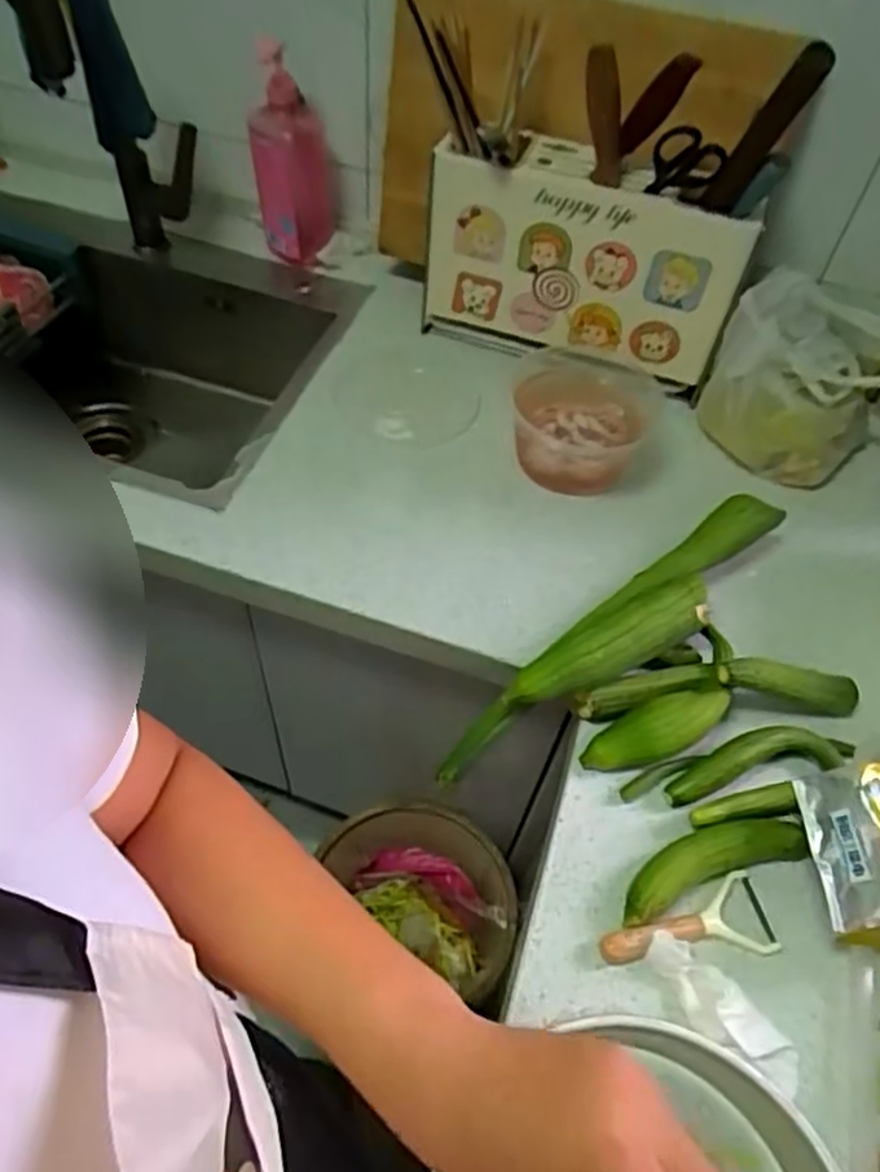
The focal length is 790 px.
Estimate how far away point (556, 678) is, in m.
0.67
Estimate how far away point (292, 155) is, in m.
0.98
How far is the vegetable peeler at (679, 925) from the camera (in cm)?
60.1
